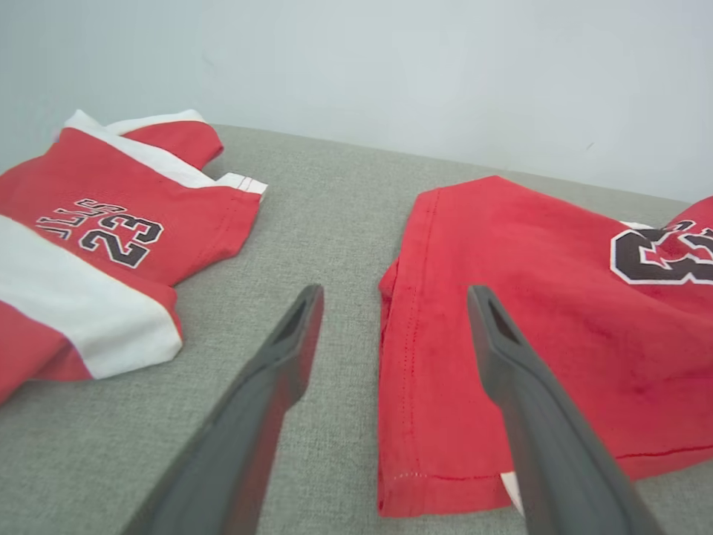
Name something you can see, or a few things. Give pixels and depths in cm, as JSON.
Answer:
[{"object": "garment", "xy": [585, 334], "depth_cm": 18.7}]

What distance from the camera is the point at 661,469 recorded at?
16.2 cm

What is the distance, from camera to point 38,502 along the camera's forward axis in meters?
0.146

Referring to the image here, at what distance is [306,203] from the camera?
0.284 meters

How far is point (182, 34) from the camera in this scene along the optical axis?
1.551 feet

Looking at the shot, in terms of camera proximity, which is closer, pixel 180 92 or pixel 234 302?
pixel 234 302

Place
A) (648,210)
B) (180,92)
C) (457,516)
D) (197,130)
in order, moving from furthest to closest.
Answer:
(180,92), (648,210), (197,130), (457,516)

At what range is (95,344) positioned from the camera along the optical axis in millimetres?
163

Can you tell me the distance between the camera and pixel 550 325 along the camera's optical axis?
0.190 metres

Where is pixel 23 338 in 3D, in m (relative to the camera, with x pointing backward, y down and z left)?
(-0.158, 0.029, 0.137)

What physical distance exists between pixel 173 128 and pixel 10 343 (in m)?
0.175

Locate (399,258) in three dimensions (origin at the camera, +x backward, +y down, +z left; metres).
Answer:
(-0.218, -0.005, -0.026)

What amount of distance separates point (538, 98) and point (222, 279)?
0.493m

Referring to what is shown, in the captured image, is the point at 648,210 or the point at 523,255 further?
the point at 648,210

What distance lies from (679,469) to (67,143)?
39.6 centimetres

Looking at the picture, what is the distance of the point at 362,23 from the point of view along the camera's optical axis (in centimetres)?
44.5

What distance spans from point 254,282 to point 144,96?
18.33 inches

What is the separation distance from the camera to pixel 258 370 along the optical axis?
0.077m
